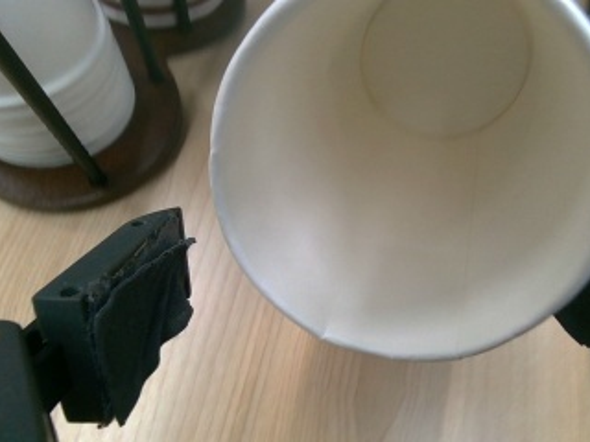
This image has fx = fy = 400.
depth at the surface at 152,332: 8.0 centimetres
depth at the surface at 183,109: 22.7 centimetres
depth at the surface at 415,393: 17.9 centimetres
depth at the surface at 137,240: 8.0 centimetres
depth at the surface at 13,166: 19.4 centimetres
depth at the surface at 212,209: 20.6 centimetres
